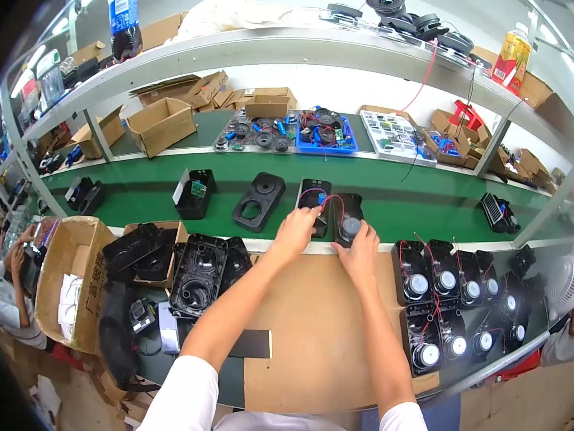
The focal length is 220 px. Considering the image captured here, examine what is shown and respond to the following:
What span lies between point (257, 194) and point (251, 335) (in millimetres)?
381

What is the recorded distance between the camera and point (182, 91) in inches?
79.50

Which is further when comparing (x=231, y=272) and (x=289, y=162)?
(x=289, y=162)

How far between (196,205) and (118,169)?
77.8 cm

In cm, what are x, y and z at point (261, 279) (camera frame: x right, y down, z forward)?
(-4.6, 11.2, 37.6)

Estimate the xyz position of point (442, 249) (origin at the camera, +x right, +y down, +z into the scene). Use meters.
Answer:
(0.462, 0.103, 0.531)

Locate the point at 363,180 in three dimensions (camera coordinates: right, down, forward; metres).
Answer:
(0.292, -0.134, 0.807)

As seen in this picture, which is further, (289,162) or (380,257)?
(289,162)

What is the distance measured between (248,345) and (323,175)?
0.61 metres

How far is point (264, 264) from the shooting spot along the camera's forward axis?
0.41 m

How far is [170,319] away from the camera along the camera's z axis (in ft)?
1.34

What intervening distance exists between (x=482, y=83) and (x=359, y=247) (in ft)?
1.38

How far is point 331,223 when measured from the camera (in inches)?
23.95

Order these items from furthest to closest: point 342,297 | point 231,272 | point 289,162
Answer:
point 289,162 → point 231,272 → point 342,297

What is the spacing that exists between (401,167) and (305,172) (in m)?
0.41

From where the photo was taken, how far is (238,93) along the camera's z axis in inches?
82.86

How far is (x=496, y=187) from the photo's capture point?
2.785 ft

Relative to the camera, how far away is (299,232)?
44.4 centimetres

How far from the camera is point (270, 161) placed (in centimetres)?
84.6

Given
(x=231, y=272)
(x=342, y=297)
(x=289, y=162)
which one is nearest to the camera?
(x=342, y=297)

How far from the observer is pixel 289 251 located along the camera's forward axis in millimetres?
429

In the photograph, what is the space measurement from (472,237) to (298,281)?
89.5cm
